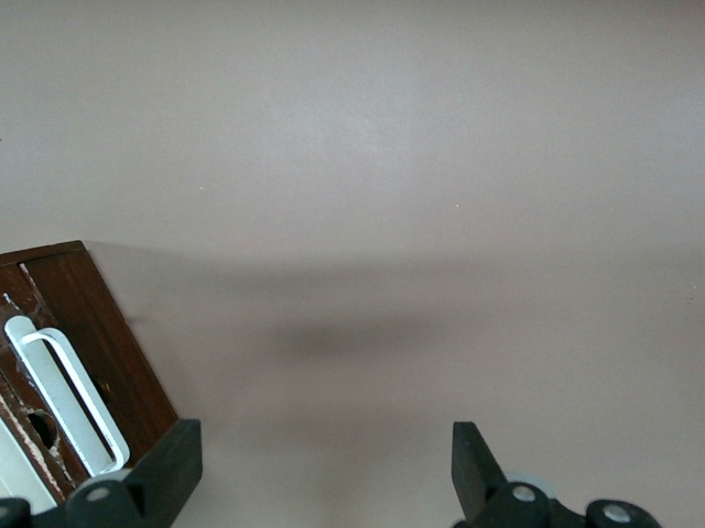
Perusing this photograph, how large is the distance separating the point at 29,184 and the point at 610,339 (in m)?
0.812

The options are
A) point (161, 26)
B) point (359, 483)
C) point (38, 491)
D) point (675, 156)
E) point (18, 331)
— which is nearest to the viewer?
point (38, 491)

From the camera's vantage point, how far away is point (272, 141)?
0.538 meters

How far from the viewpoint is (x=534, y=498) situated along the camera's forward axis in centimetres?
10.0

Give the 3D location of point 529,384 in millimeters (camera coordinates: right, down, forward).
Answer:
(251, 165, 615)

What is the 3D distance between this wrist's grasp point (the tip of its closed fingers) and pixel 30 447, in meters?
0.386

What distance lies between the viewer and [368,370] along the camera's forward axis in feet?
2.001

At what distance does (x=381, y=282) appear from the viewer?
580 millimetres

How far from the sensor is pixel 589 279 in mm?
580

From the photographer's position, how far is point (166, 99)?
526 millimetres

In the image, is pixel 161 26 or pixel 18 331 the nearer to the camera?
pixel 18 331

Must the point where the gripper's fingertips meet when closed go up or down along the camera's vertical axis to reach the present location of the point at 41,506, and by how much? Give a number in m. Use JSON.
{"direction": "down", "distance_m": 0.162}

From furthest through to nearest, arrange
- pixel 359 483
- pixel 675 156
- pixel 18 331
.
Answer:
1. pixel 359 483
2. pixel 675 156
3. pixel 18 331

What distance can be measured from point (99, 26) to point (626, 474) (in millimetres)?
951

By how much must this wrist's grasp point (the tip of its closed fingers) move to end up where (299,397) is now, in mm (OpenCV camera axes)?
(-70, 133, 456)

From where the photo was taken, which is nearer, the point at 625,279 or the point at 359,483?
the point at 625,279

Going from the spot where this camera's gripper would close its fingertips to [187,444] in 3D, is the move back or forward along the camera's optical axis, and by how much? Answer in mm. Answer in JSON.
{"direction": "back", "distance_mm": 30}

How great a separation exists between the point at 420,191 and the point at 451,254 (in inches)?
3.69

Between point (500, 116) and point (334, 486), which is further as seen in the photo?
point (334, 486)

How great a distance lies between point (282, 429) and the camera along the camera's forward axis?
24.87 inches

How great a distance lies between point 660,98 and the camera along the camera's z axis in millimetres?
528

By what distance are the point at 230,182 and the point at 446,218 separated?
284 millimetres

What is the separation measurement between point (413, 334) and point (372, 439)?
17.5 cm

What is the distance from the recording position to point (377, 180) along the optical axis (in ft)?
1.803

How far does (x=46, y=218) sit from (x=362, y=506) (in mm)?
614

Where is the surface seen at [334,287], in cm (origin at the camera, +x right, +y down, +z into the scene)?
(-2.9, 2.3, 58.2)

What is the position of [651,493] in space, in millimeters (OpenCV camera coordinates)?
(456, 344, 657)
